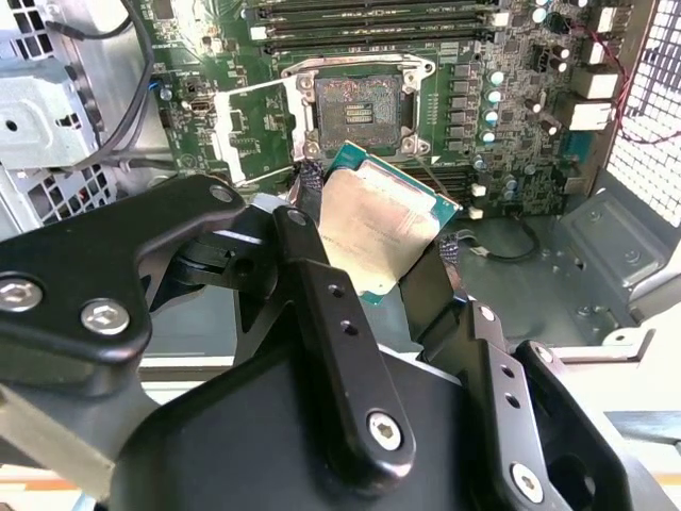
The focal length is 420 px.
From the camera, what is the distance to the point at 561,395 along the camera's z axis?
100mm

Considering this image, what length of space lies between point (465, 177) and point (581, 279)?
11.1 cm

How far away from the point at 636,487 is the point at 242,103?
29.2cm

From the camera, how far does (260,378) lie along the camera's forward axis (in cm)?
6.7

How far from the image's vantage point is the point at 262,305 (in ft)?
0.359

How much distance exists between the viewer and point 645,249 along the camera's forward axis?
0.226 m

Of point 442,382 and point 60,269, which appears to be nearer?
point 60,269

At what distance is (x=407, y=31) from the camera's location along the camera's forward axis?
0.266 meters

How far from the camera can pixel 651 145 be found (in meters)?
0.234

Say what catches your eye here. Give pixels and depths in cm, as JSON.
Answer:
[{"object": "cpu", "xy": [378, 229], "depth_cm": 14.5}]

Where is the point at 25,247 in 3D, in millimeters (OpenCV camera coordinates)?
(-49, -1, 65)

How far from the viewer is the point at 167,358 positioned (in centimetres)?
23.0

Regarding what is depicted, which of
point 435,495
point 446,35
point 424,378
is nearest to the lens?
point 435,495

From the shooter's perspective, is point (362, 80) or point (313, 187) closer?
point (313, 187)

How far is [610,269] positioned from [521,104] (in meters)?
0.128

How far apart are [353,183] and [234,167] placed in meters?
0.160

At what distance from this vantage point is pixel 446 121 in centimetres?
29.9

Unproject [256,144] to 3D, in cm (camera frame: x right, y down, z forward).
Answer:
(-6.1, -8.1, 31.3)
